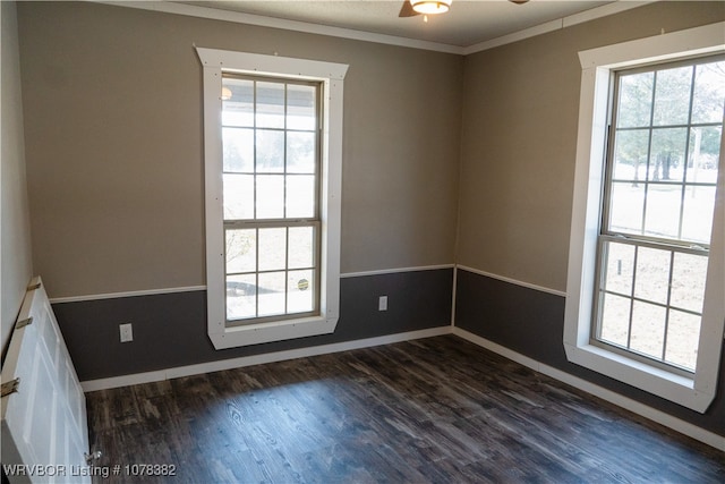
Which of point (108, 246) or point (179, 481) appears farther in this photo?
point (108, 246)

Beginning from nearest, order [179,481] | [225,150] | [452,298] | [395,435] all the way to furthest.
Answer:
[179,481]
[395,435]
[225,150]
[452,298]

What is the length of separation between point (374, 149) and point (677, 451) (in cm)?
281

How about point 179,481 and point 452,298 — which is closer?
point 179,481

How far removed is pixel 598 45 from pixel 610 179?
0.85 meters

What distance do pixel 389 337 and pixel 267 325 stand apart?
1098 mm

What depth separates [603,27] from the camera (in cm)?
321

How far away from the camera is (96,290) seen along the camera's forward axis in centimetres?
325

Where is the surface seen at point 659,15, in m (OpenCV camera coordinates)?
(1.70, -1.29, 2.90)

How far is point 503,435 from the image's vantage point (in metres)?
2.87

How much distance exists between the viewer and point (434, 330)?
15.0ft

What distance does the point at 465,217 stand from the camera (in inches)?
176

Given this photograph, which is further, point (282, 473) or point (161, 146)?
point (161, 146)

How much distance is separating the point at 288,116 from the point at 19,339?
2.35 m

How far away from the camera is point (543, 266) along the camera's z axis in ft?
12.2

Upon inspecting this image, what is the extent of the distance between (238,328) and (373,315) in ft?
3.71

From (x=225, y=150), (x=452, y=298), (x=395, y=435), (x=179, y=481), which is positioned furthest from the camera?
(x=452, y=298)

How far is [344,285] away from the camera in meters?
4.11

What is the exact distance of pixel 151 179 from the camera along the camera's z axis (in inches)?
131

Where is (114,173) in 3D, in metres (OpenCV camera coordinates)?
(-1.56, -0.43, 3.21)

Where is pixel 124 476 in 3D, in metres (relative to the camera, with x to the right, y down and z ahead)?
(-1.13, 1.11, 2.42)

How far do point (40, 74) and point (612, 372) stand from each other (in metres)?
3.94

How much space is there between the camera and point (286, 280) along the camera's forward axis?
3941mm
